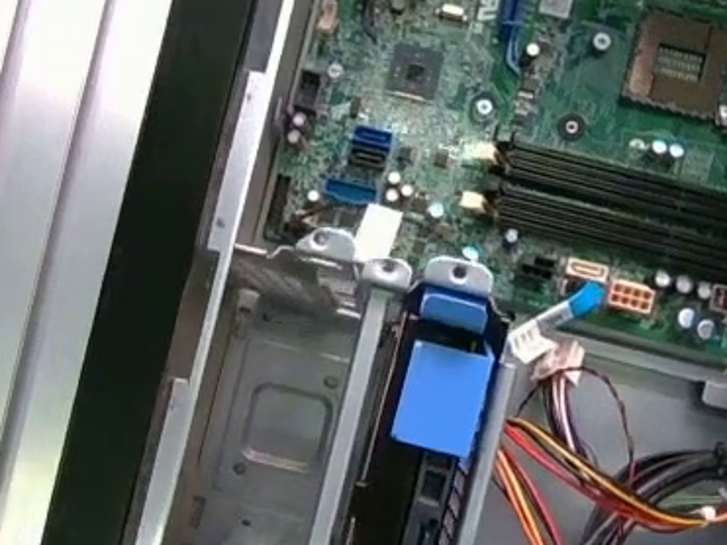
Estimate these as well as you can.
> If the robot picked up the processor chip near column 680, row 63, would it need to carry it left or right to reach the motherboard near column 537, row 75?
Left.
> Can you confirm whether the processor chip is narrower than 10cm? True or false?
True.
